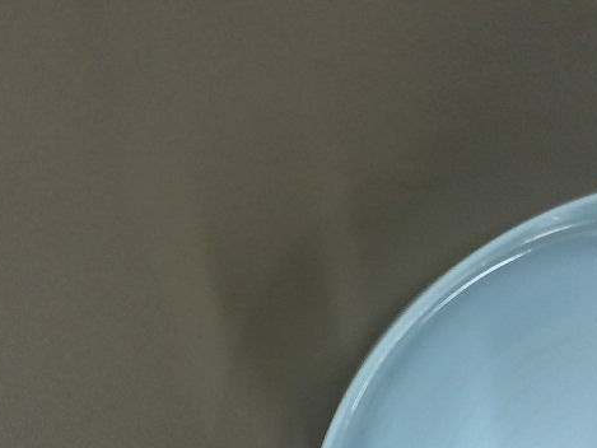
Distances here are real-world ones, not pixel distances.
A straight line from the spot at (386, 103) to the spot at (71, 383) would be 4.3 in long.
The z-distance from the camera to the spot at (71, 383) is 5.9 in.
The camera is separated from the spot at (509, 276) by 6.3 in.
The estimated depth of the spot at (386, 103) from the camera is 6.2 in.
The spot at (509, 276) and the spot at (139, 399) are 4.0 in apart.
